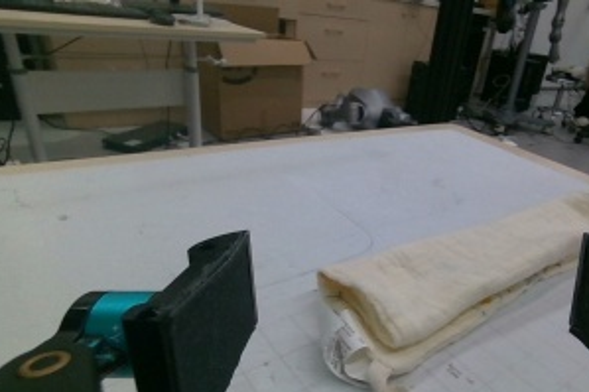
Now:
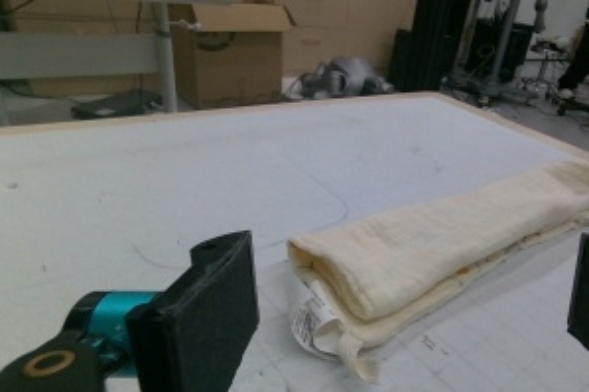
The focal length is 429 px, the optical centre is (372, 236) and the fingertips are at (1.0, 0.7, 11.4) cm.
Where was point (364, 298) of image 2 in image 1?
[391, 327]
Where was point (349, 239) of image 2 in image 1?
[376, 269]
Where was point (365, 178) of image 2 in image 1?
[388, 209]
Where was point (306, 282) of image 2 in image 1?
[336, 311]
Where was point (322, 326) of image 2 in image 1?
[352, 353]
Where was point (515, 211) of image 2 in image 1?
[535, 242]
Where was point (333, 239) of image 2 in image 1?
[361, 269]
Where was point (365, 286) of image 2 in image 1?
[392, 315]
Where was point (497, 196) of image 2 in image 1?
[517, 227]
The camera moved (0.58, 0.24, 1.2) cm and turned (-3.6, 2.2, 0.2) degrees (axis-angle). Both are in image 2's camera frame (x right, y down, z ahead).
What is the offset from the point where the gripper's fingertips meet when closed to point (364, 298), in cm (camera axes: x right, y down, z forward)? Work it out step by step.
Same point in image 1: (391, 327)
Lens distortion: small, but there's too little parallax to triangulate reliably
Depth by eye: about 20.6 cm
Right of the camera = (x - centre x) * depth / focal length = (364 - 372) * 20.6 / 429 = -0.4 cm
Down from the camera = (y - centre y) * depth / focal length = (298 - 236) * 20.6 / 429 = 3.0 cm
From the fingertips = (right, down, depth) - fingertips = (-0.4, 3.0, 20.6) - (1.0, 0.7, 11.4) = (-1.4, 2.3, 9.2) cm
Would closing now pinch that exact spot? no
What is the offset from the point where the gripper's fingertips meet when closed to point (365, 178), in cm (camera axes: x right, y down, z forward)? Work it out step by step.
Same point in image 1: (388, 209)
Lens distortion: small
Corrected for the turn = (388, 209) rotated by (3.6, -2.2, -0.2) degrees = (371, 182)
Shift in x = 371 - 365 = 6 px, too small to triangulate
Depth by eye: about 36.7 cm
Right of the camera = (x - centre x) * depth / focal length = (365 - 372) * 36.7 / 429 = -0.6 cm
Down from the camera = (y - centre y) * depth / focal length = (178 - 236) * 36.7 / 429 = -5.0 cm
From the fingertips = (right, down, depth) - fingertips = (-0.6, -5.0, 36.7) - (1.0, 0.7, 11.4) = (-1.6, -5.7, 25.3) cm
Would closing now pinch that exact spot? no
